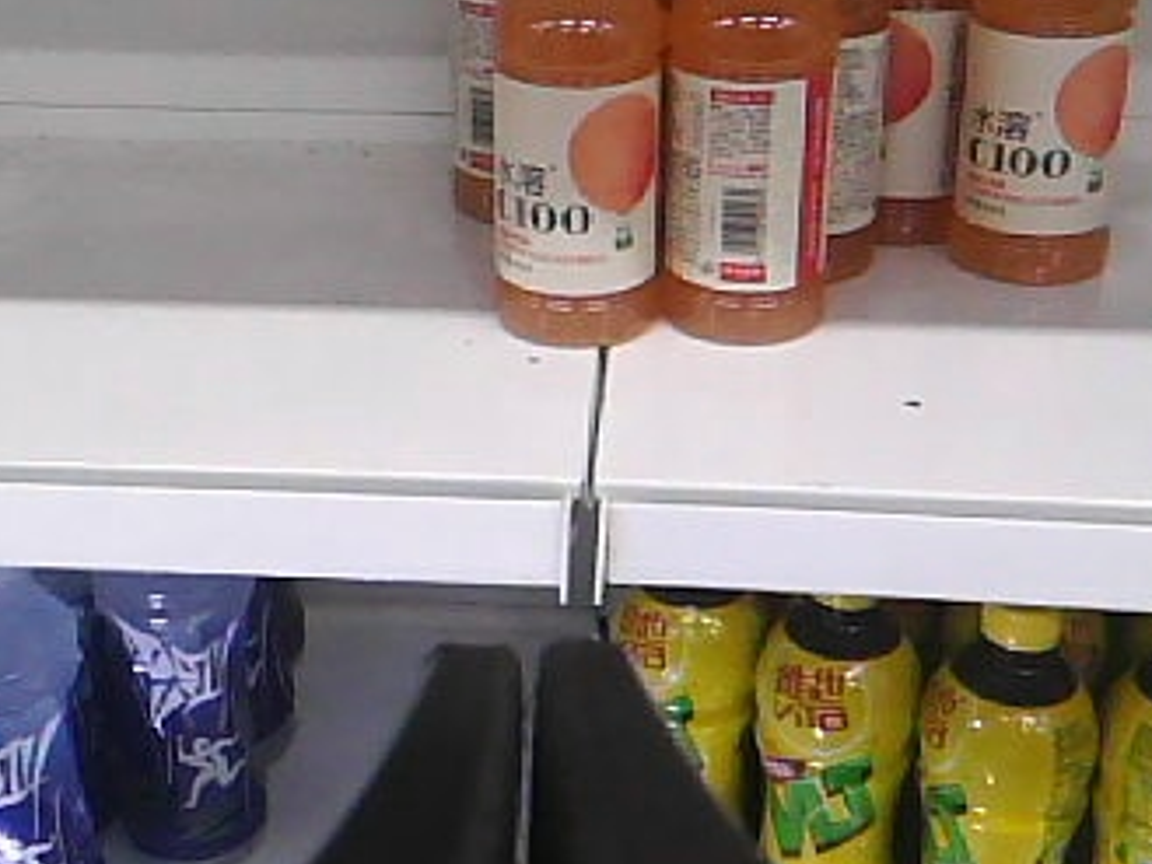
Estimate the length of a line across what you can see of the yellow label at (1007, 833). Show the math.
True size: about 5.4 cm
Edge pixels: (926, 821), (1067, 843)
Size in pixels = sqrt((1067 - 926)^2 + (843 - 821)^2) = 143 px
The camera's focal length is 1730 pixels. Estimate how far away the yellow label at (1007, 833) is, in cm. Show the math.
Distance = focal length * true size / size in pixels = 1730 * 5.4 / 143 = 65.3 cm
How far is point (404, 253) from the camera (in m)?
0.748
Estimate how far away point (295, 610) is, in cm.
97.0
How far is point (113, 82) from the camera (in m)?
0.881
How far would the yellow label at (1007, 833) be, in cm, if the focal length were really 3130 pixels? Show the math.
Distance = focal length * true size / size in pixels = 3130 * 5.4 / 143 = 118.2 cm
